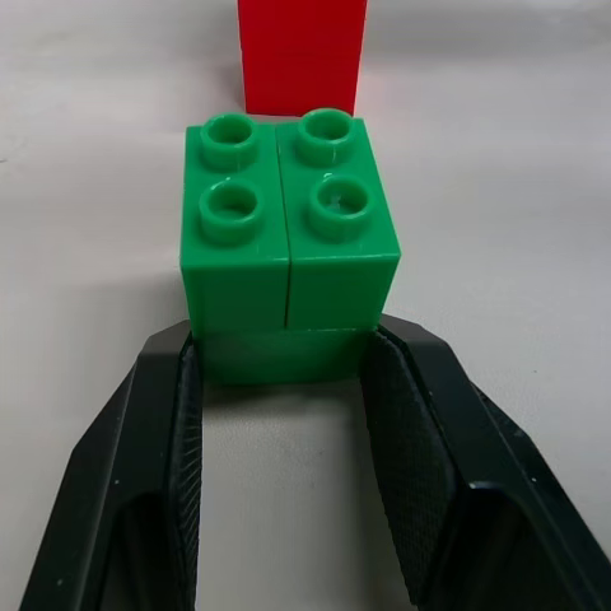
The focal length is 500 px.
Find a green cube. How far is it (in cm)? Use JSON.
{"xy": [236, 260], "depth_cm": 7.6}
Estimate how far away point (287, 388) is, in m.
0.09
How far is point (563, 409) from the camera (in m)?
0.09
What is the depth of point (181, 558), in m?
0.07
